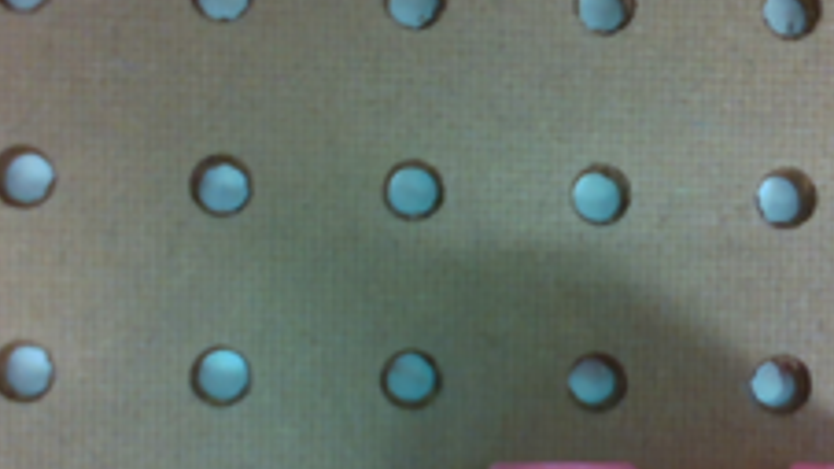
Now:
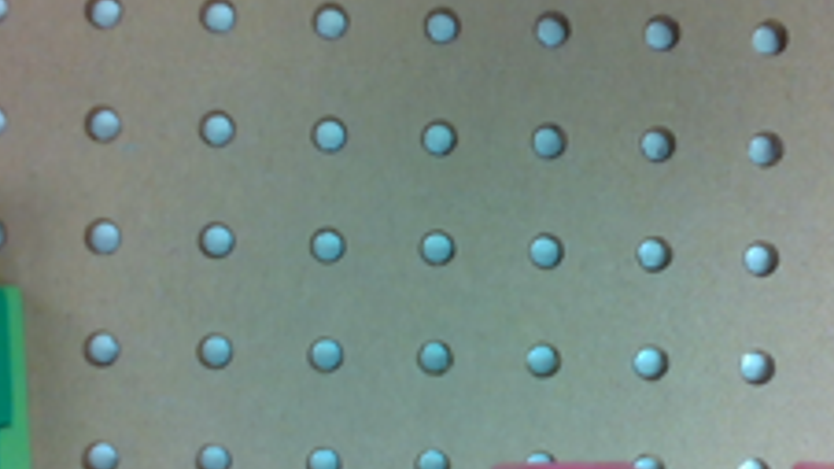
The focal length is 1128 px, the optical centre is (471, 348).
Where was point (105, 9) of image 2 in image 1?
out of view
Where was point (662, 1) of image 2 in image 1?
out of view
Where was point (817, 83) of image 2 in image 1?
out of view
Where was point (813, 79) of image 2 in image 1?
out of view
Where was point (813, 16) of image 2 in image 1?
out of view
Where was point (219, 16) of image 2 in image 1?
out of view
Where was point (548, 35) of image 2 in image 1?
out of view
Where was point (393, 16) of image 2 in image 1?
out of view
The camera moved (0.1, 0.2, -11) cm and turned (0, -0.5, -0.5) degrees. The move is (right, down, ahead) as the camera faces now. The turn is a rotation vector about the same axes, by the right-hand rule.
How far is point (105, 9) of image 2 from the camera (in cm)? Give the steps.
Match in image 1: out of view, so can't triangulate
Estimated depth ≈ 25.9 cm
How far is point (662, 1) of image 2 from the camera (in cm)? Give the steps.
Match in image 1: out of view, so can't triangulate
Estimated depth ≈ 26.3 cm
